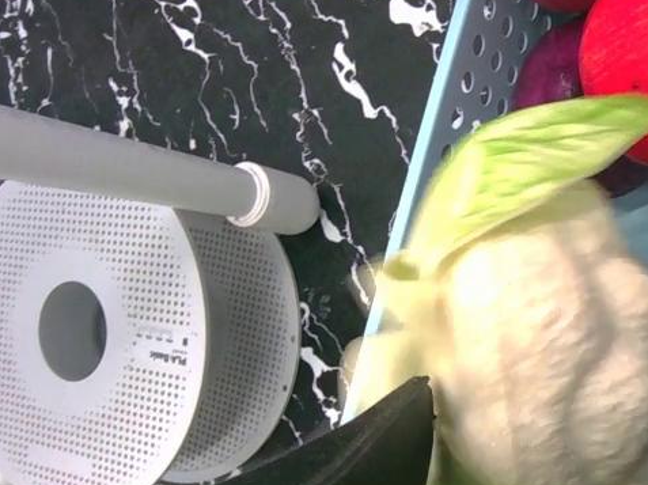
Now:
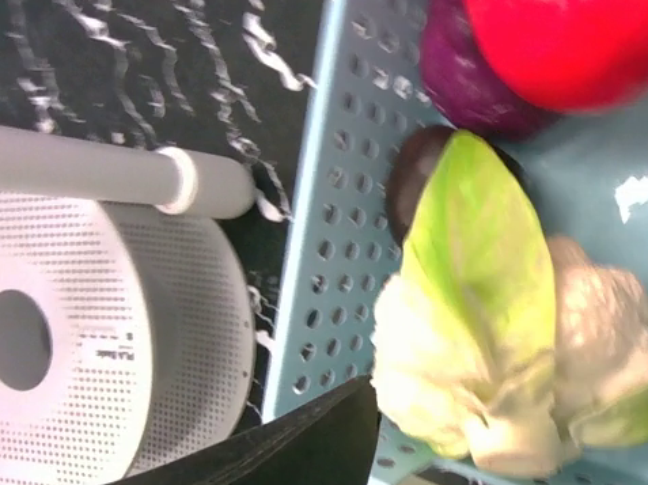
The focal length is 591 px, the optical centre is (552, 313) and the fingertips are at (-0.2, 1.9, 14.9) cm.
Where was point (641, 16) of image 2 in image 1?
out of view
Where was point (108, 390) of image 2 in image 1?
[155, 391]
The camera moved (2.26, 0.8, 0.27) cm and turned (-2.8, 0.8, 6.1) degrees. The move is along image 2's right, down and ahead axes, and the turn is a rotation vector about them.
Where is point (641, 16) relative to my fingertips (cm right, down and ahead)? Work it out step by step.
In image 1: out of view, so can't triangulate
Estimated depth ≈ 17.7 cm
Right of the camera = (x - centre x) × depth / focal length = (641 - 552) × 17.7 / 591 = 2.7 cm
Down from the camera = (y - centre y) × depth / focal length = (16 - 313) × 17.7 / 591 = -8.9 cm
Offset = (right, down, depth) - fingertips = (2.7, -8.9, 17.7) - (-0.2, 1.9, 14.9) = (2.9, -10.8, 2.8) cm
Is that point where the fingertips would close? no
